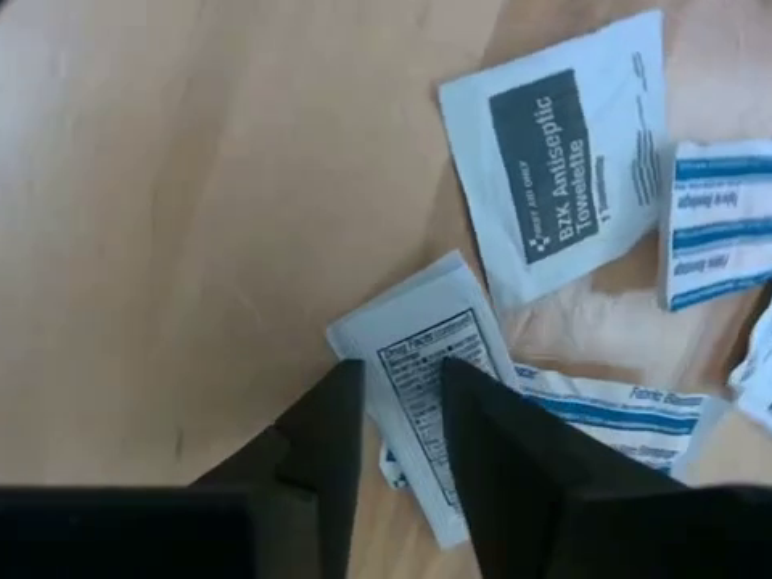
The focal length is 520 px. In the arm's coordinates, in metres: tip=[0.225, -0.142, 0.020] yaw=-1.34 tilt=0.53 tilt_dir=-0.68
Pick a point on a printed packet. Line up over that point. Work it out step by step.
Printed packet: pixel (420, 369)
Spot straight below the gripper: (403, 385)
Offset right in the picture ≈ 0.004 m
Offset up in the picture ≈ 0.003 m
Picture right, in the arm's axes = (cos(yaw), sin(yaw)) = (cos(-1.34), sin(-1.34)) = (0.229, -0.973)
Picture up, in the arm's axes = (-sin(yaw), cos(yaw)) = (0.973, 0.229)
Move = offset right × picture right + offset up × picture up = 0.004 × (0.229, -0.973) + 0.003 × (0.973, 0.229) = (0.004, -0.003) m
Target = tip + move = (0.225, -0.142) + (0.004, -0.003) = (0.229, -0.145) m
Length of the move = √(0.004² + (-0.003)²) = 0.005 m
Lined up before the move (within 0.02 m)? 0.005 < 0.02, so yes
